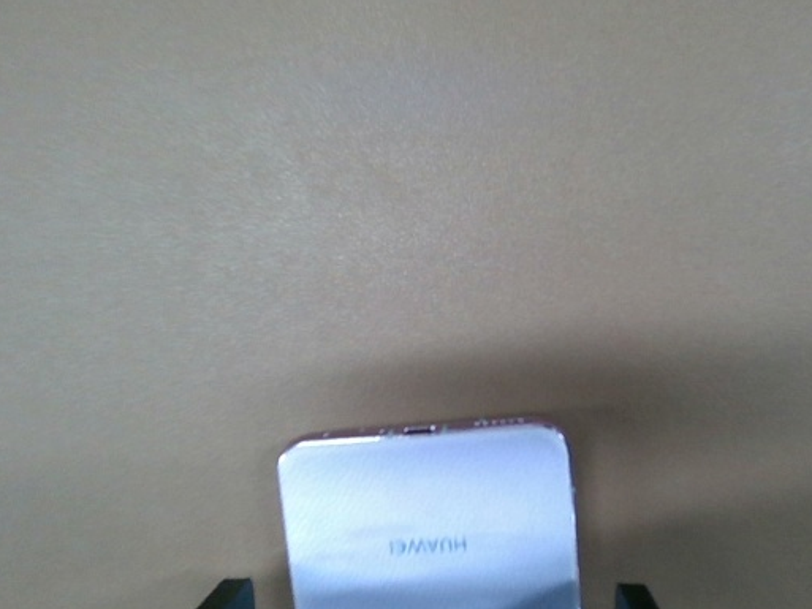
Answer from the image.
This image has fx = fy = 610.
[request] small squarish white-lavender phone visible?
[reply] Yes
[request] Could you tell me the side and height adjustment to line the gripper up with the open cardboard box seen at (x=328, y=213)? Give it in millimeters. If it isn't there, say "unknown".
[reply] unknown
